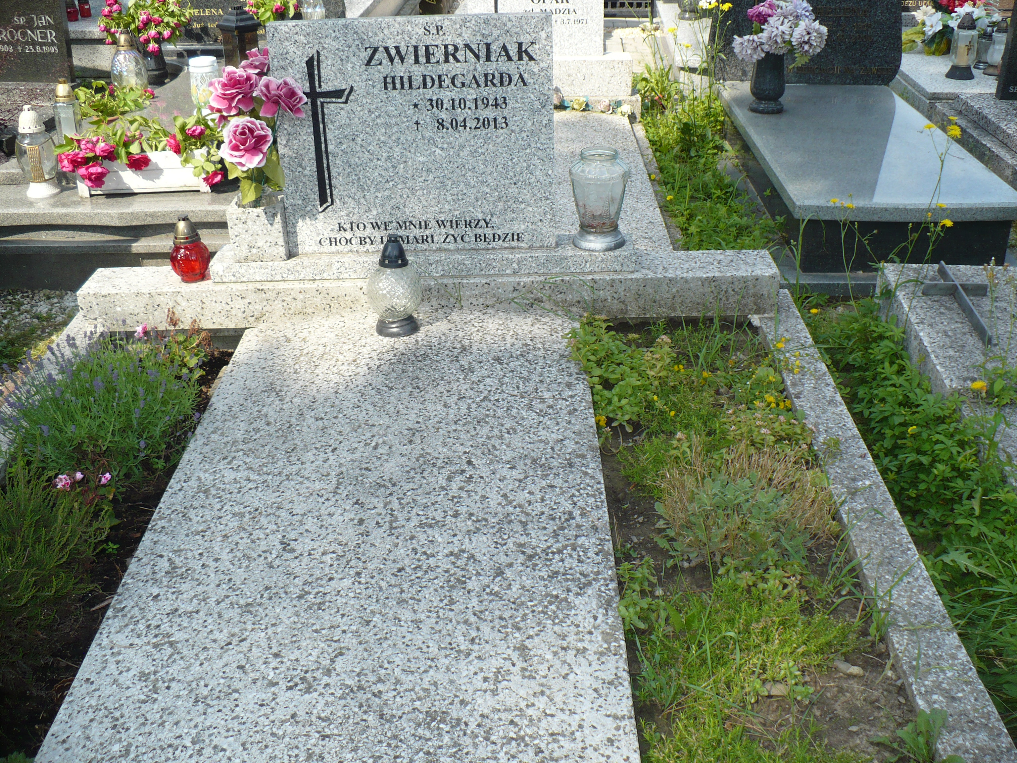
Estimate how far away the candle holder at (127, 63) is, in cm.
408.9
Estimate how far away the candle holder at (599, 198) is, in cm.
260.0
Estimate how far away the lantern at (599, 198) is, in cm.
260.0
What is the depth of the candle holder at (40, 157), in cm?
323.9
